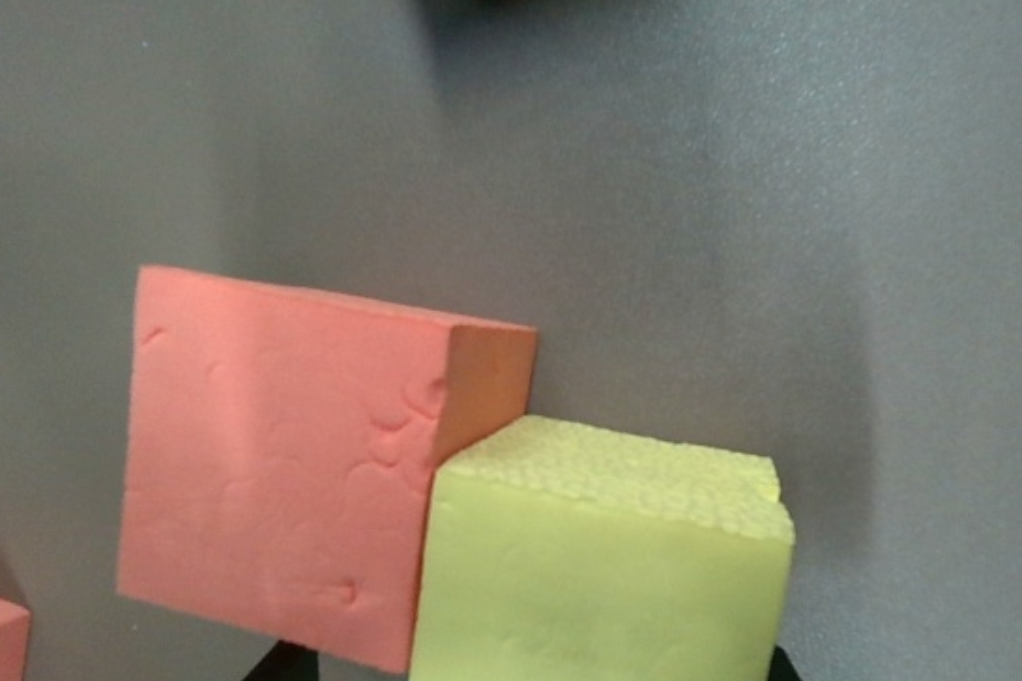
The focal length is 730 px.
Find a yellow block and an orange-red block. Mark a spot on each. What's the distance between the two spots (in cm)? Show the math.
Yellow block: at (592, 653), depth ≈ 11.8 cm
Orange-red block: at (304, 485), depth ≈ 12.4 cm
Difference in the image plane ≈ 5.6 cm
Depth difference = 12.4 - 11.8 = 0.6 cm
Total distance = √(difference in the image plane² + depth difference²) = √(5.6² + 0.6²) = 5.6 cm
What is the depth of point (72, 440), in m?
0.205
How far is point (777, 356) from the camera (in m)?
0.165
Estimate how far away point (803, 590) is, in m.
0.171
